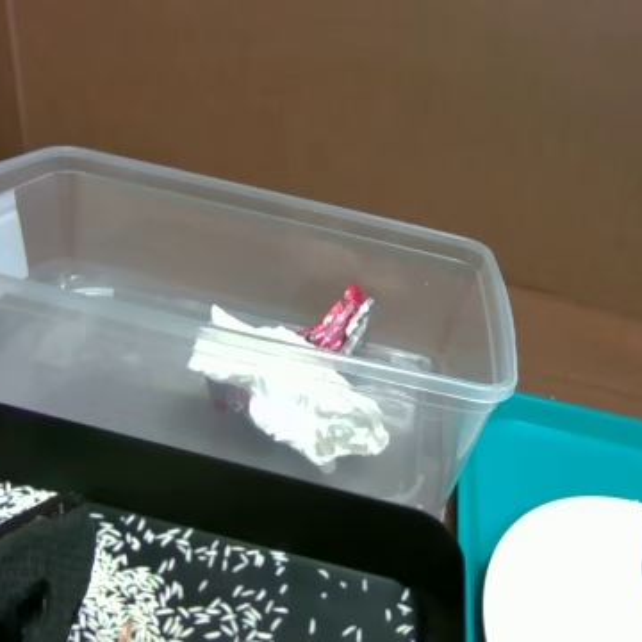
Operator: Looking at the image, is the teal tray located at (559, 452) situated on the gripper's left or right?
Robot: right
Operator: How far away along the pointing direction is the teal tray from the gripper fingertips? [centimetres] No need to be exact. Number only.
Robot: 24
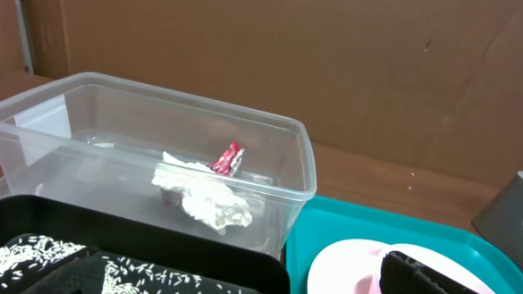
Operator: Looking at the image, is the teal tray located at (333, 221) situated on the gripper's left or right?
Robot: right
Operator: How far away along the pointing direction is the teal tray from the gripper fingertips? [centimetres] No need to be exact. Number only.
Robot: 25
